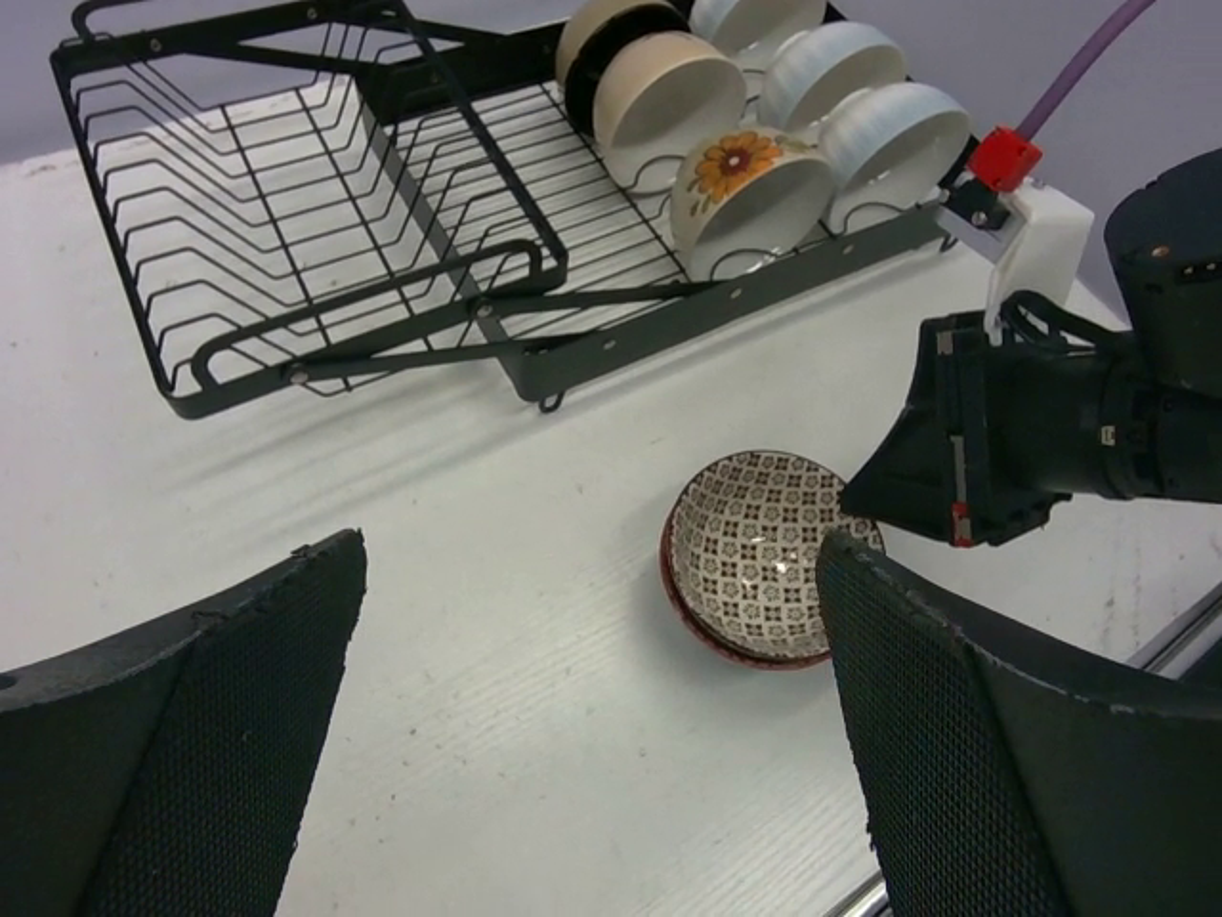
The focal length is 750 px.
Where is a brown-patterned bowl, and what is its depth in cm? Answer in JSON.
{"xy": [753, 516], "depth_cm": 42.2}
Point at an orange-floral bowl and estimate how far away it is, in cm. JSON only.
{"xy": [753, 190], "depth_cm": 47.6}
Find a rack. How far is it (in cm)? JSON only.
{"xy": [396, 211], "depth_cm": 55.9}
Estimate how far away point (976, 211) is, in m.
0.296
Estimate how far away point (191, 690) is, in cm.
8.8
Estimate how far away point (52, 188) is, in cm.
53.8
